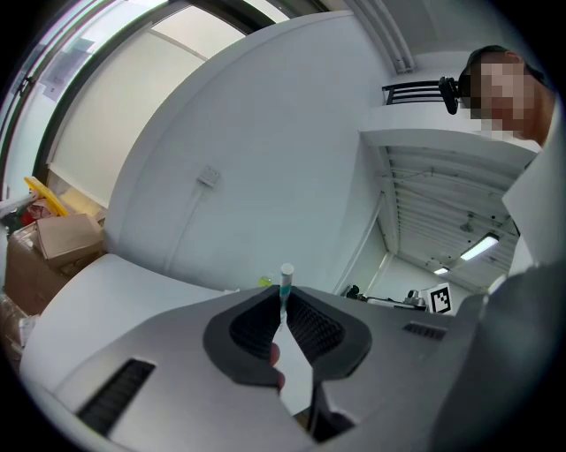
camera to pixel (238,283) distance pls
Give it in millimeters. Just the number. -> 804
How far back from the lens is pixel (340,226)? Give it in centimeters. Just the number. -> 134.3
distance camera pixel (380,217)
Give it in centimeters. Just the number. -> 282.1
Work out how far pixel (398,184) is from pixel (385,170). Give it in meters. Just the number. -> 0.737
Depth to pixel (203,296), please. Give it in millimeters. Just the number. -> 506
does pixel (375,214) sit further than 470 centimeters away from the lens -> No
